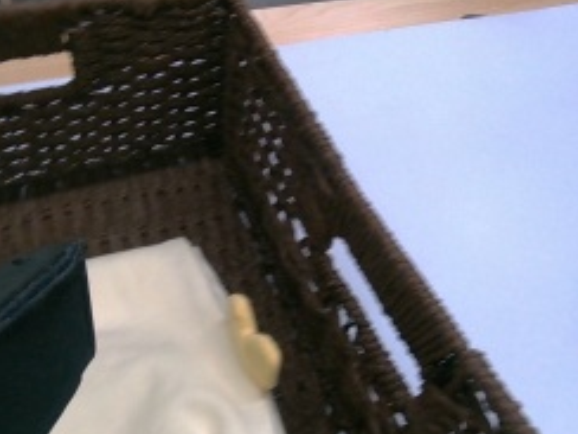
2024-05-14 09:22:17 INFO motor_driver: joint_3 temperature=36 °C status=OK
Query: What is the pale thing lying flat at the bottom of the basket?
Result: It looks like a folded cream-colored cloth.
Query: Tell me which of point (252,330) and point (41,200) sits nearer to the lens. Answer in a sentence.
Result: Pretty sure it's point (252,330).
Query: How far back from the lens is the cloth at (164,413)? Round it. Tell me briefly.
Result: 20 cm.
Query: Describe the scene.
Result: A dark brown woven basket with cut-out handles sits on a pale blue surface. Inside it are a cream cloth-like item and a small yellowish object, with a dark piece at the left edge. A strip of light wood shows at the top of the picture.
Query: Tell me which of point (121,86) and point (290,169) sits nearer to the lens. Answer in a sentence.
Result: Point (290,169) is the nearer one.
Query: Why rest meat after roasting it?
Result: Resting lets the juices settle back through the meat so that less runs out when it is cut.
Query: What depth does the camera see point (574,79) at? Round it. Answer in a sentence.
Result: It's roughly 50 cm from the lens.
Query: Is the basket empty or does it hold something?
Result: It holds something.
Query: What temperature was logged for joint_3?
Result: The logged temperature for joint_3 was 36 °C.
